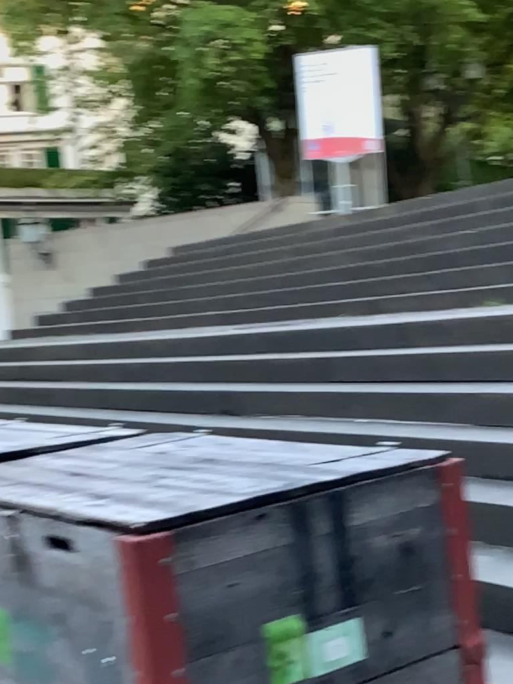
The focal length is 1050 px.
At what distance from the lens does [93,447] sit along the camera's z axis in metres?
2.90

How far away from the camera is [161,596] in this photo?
1.83 meters

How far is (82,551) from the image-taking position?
6.73 ft

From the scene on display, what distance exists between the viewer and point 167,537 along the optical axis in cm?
185

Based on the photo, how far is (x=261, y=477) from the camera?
7.10 feet

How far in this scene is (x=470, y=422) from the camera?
4.36 meters

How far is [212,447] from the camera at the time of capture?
2673 mm

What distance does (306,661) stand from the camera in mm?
1987
